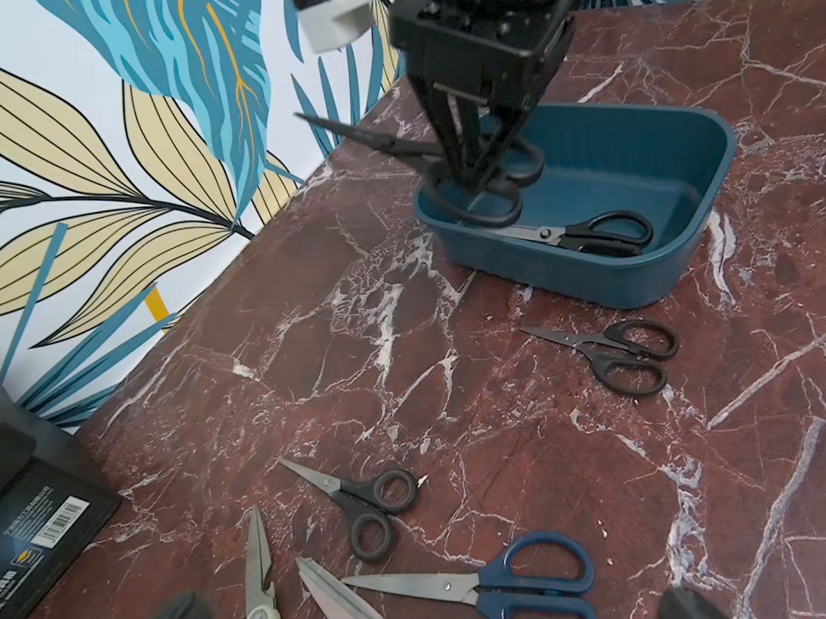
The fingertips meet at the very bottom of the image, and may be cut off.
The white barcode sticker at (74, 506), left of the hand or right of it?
left

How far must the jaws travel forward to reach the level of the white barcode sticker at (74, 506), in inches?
9.5

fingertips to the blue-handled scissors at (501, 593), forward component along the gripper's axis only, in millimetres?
126

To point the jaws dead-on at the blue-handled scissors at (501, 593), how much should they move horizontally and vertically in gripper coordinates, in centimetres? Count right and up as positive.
4.1, -16.7

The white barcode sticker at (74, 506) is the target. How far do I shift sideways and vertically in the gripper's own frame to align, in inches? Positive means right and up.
-12.3, -8.5

